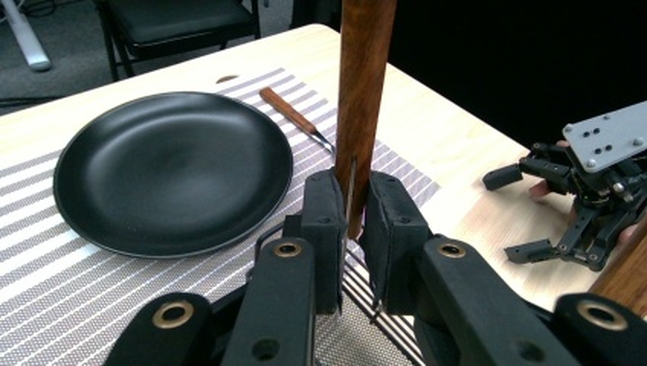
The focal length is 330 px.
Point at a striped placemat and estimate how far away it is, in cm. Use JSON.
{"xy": [48, 298], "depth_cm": 24.6}
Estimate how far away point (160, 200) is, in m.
0.31
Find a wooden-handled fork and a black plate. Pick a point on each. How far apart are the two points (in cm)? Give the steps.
Wooden-handled fork: at (296, 116), depth ≈ 40.7 cm
Black plate: at (173, 170), depth ≈ 33.0 cm
Difference across the image ≈ 13.6 cm
Depth difference = 40.7 - 33.0 = 7.7 cm
Total distance = sqrt(difference across the image^2 + depth difference^2) = sqrt(13.6^2 + 7.7^2) = 15.6 cm
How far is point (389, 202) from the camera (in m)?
0.09
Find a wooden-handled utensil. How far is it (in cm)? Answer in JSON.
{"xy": [363, 92], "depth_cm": 8.0}
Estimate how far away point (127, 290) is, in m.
0.26
